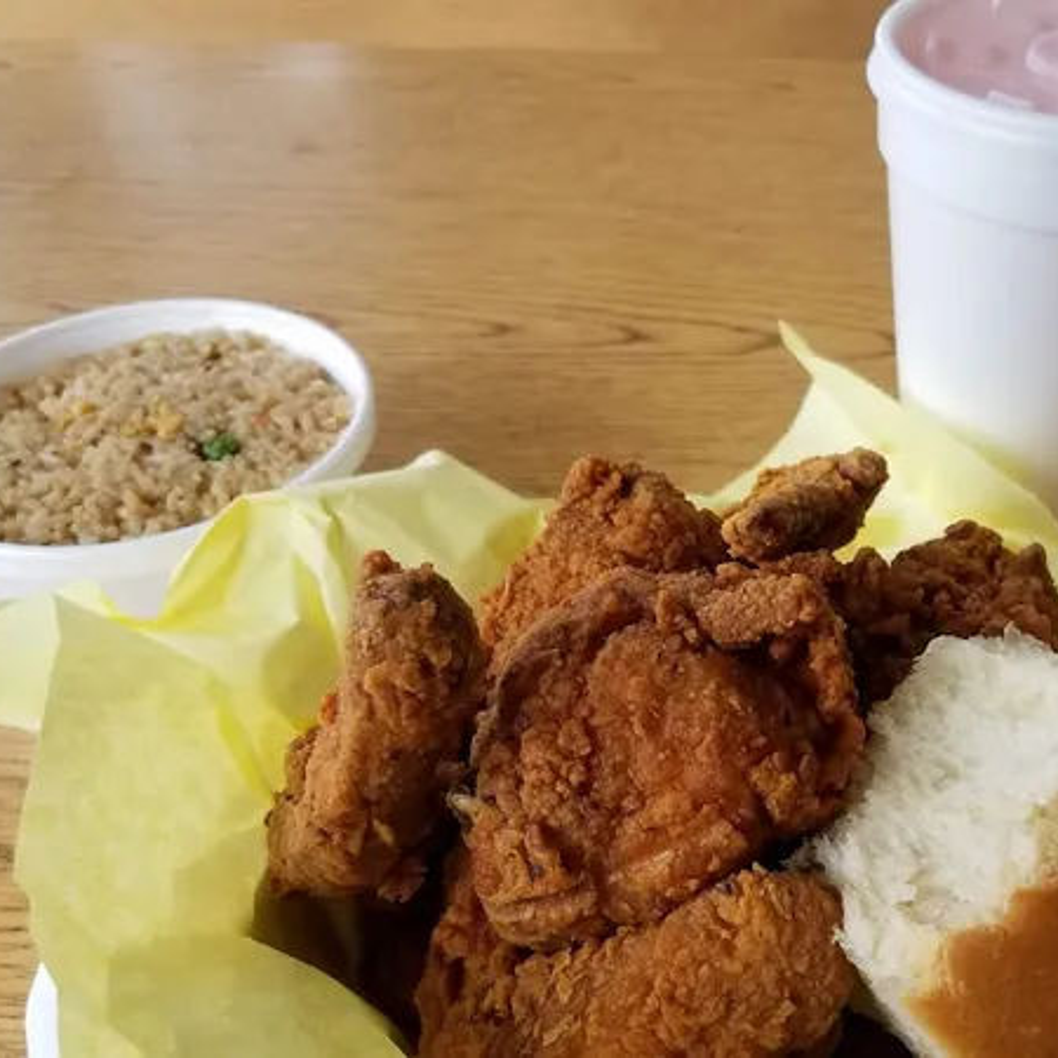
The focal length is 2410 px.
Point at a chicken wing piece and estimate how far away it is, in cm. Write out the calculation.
Location: (654, 748)
Edges: (476, 885), (833, 612)
Size in pixels = √((833 − 476)² + (885 − 612)²) = 449 px
Physical size ≈ 9.3 cm
Depth = focal length × physical size / size in pixels = 2410 × 9.3 / 449 = 49.9 cm
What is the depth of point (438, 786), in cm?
50.5
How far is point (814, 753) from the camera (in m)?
0.503
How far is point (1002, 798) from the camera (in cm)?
50.1
